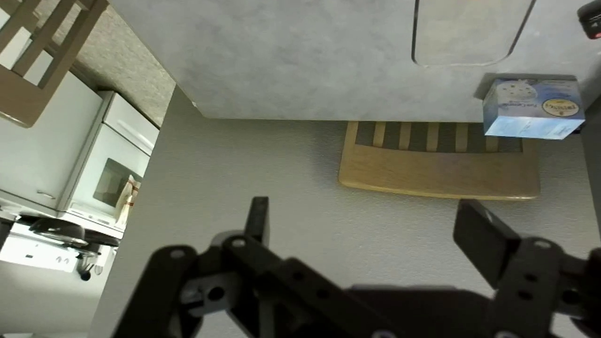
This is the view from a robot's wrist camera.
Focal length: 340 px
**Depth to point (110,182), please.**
2.36 m

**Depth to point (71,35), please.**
0.87 m

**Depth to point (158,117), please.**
2.66 m

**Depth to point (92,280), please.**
2.94 m

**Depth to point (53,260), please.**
2.49 m

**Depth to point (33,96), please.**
0.84 m

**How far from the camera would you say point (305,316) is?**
0.08 m

